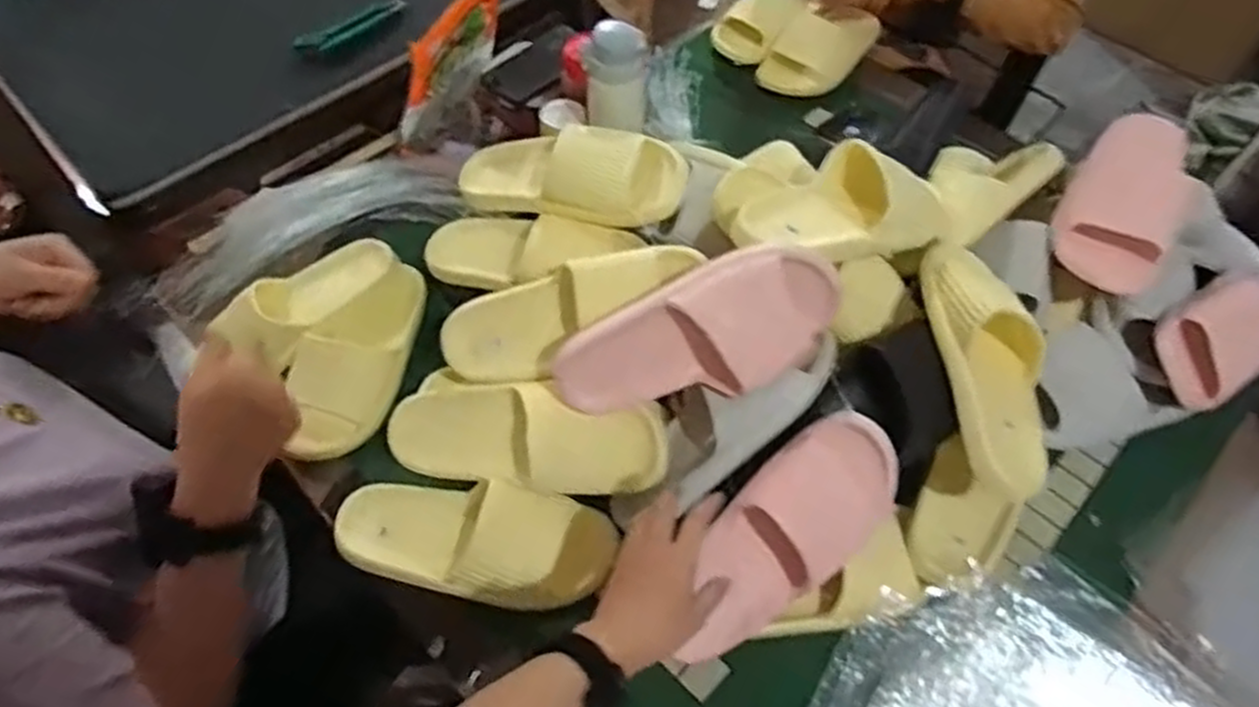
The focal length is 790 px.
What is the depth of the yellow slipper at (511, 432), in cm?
76.2
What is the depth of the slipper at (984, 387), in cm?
72.8
